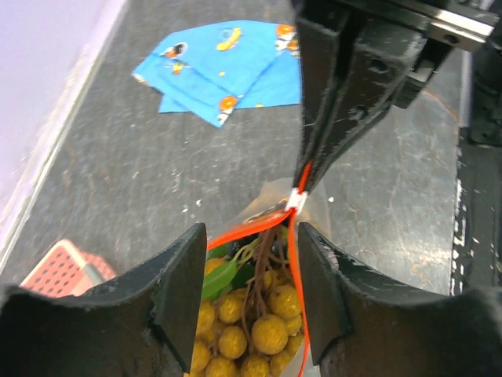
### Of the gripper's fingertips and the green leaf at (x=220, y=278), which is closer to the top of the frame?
The gripper's fingertips.

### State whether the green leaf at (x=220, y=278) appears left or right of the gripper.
Left.

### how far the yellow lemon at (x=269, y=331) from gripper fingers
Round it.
~11 centimeters.

